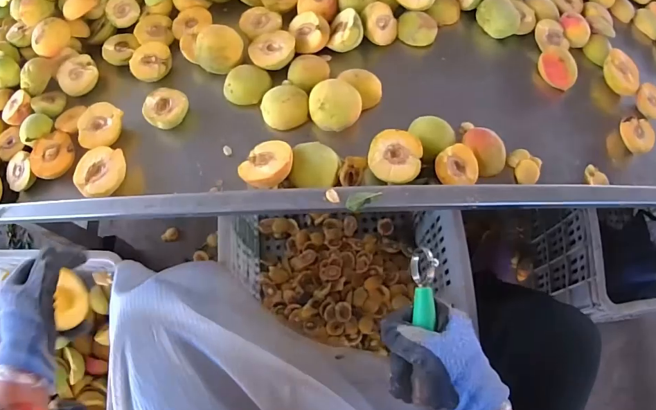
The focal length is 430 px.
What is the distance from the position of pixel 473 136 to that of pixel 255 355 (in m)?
0.345

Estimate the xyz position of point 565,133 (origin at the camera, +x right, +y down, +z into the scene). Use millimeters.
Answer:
(330, -99, 515)

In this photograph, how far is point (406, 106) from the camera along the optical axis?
535 mm

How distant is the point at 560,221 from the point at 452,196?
1.497 feet

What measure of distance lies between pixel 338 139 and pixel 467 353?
0.302 m

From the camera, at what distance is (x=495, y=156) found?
0.478 metres

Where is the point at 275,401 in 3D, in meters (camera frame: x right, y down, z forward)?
(-0.048, 0.202, 0.404)

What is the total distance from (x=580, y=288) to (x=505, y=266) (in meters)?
0.211

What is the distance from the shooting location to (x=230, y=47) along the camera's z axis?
51.5 centimetres

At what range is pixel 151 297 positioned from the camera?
1.360ft

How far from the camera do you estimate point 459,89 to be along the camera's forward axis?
53.9cm

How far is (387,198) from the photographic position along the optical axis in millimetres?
422

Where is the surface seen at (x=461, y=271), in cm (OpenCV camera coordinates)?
(19.5, 9.1, 59.1)

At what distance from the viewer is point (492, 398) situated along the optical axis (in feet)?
1.029

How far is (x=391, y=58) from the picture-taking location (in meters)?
0.559

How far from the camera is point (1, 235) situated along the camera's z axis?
2.921 ft

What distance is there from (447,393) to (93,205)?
16.18 inches

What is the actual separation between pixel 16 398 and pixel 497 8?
28.29 inches
